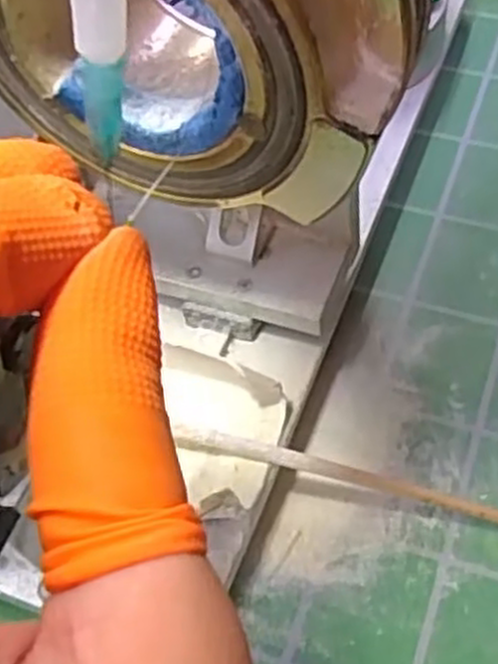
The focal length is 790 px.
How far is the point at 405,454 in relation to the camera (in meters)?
0.279

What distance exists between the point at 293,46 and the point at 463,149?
0.702ft

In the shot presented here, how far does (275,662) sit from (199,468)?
0.064 meters

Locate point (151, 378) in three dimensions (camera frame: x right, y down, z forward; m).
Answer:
(-0.014, 0.007, 0.120)

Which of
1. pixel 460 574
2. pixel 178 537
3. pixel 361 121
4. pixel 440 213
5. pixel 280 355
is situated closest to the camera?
pixel 178 537

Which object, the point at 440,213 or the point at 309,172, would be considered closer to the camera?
the point at 309,172

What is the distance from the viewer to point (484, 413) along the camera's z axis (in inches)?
11.13

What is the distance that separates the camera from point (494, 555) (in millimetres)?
255

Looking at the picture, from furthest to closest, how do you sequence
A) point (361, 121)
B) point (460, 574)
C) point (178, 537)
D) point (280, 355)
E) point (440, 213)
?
point (440, 213), point (280, 355), point (460, 574), point (361, 121), point (178, 537)

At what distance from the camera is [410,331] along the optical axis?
306mm

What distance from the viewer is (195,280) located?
0.916 feet

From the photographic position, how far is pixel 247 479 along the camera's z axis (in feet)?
0.835

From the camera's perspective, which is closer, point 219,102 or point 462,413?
point 219,102

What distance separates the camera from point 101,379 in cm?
11.4

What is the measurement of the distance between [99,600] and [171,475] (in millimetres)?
19

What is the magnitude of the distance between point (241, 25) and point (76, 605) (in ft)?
0.383

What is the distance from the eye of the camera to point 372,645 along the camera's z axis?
244 millimetres

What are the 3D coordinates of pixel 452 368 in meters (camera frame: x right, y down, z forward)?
(0.077, 0.014, 0.294)

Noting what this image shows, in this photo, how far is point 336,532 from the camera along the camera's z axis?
0.266 metres

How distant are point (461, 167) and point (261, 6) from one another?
215 mm

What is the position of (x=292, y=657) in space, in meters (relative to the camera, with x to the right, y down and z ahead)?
(0.014, 0.100, 0.246)

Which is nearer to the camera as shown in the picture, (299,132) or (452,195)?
(299,132)

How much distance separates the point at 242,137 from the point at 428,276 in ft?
0.495
